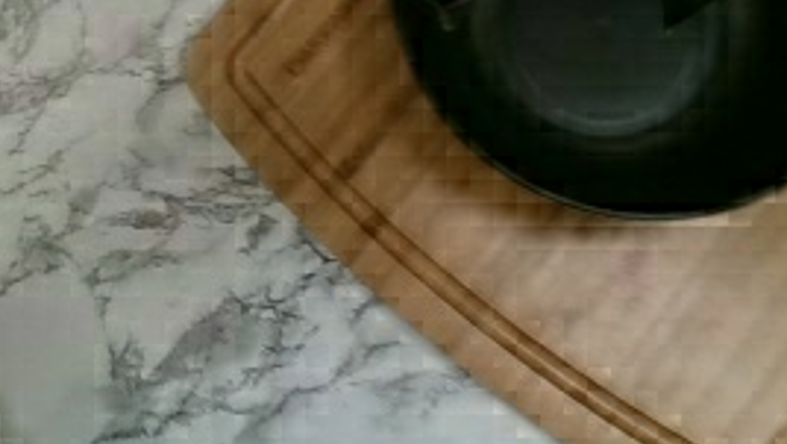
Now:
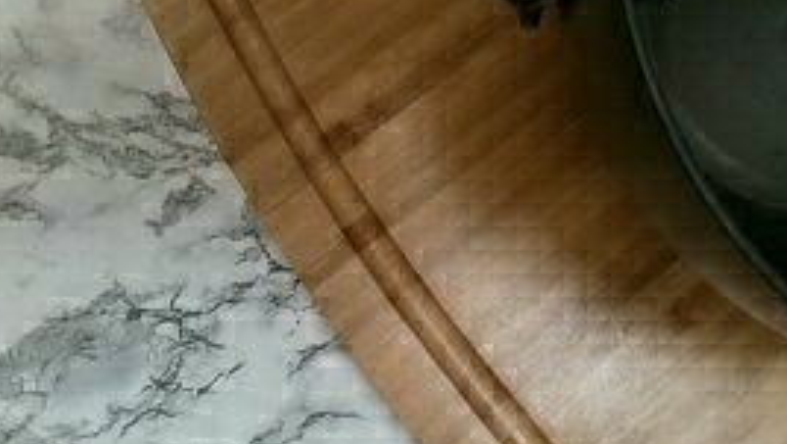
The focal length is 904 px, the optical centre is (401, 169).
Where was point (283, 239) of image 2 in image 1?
[326, 239]
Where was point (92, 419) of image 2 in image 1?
[233, 379]
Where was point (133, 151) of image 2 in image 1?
[221, 207]
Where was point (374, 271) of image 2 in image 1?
[386, 247]
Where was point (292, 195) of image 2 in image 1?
[325, 210]
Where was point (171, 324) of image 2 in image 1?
[270, 310]
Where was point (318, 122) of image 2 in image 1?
[330, 162]
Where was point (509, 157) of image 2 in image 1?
[454, 156]
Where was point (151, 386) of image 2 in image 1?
[265, 351]
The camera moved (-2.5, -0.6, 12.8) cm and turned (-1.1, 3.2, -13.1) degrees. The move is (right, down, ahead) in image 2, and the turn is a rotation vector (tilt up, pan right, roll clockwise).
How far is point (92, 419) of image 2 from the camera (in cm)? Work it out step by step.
Same point in image 1: (233, 379)
Lens distortion: small
Corrected for the turn = (233, 379) rotated by (1.1, -3.2, 13.1) degrees = (139, 314)
Disparity in y = 314 − 419 = -105 px
Pixels from centre = 314 − 169 = 145 px
Depth = (focal length × move down − pixels from centre × move ahead) / disparity = (904 × (-0.6) − 145 × 12.8) / (-105) = (-542.4 − 1856) / (-105) = -2398.4 / (-105) = 22.8 cm
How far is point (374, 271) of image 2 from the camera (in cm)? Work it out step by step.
Same point in image 1: (386, 247)
Lens distortion: small
Corrected for the turn = (386, 247) rotated by (1.1, -3.2, 13.1) degrees = (321, 219)
Disparity in x = 321 − 374 = -53 px
Pixels from centre = 321 − 401 = -80 px
Depth = (focal length × move right − pixels from centre × move ahead) / disparity = (904 × (-2.5) − (-80) × 12.8) / (-53) = (-2260 − (-1024)) / (-53) = -1236 / (-53) = 23.3 cm
